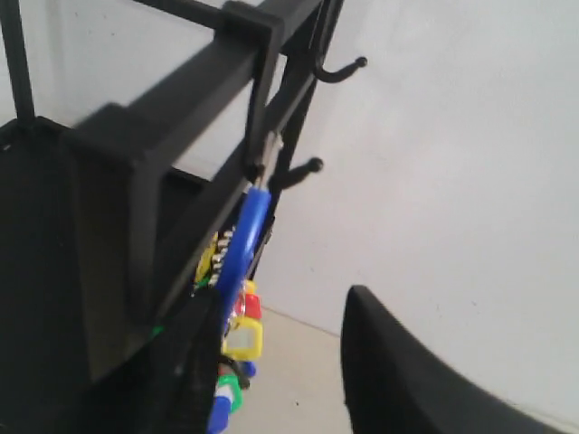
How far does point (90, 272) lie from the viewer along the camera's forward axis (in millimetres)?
88

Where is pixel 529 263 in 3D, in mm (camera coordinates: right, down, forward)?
(195, 52, 364)

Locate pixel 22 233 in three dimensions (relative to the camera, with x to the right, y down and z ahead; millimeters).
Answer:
(-176, 23, 297)

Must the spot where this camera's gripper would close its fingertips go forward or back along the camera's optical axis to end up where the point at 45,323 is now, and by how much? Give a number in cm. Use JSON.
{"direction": "forward", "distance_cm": 13.5}

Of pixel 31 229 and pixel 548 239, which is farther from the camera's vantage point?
pixel 548 239

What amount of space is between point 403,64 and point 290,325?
0.316 meters

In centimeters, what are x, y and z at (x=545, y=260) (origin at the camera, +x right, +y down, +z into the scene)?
(20.5, 4.9, 35.8)

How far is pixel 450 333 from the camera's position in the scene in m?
0.448

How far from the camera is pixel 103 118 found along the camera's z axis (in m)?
0.072

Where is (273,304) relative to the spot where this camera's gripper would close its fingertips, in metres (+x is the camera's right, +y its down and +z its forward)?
(-0.016, 0.086, 0.380)

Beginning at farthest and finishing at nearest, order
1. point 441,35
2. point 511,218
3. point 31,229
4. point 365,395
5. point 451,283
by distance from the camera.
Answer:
point 451,283, point 511,218, point 31,229, point 441,35, point 365,395

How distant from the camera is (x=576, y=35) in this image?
0.252m

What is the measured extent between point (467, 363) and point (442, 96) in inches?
12.22

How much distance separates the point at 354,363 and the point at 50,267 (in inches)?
9.57

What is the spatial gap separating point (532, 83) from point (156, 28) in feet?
0.829

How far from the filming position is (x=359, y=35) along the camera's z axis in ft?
0.934

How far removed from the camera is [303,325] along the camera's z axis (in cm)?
50.1

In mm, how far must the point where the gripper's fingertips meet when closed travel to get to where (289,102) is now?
110

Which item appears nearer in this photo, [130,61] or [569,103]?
[569,103]

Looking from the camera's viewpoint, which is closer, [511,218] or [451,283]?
[511,218]

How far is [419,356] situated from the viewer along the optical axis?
0.272ft

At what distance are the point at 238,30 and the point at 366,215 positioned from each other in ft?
0.938

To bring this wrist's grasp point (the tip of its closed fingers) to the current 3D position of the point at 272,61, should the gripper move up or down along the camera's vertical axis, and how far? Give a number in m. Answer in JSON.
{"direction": "up", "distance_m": 0.068}

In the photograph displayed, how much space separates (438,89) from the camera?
29.3cm

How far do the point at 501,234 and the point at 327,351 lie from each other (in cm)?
22.7

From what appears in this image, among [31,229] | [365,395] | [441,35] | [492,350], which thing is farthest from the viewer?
[492,350]

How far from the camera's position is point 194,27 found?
313mm
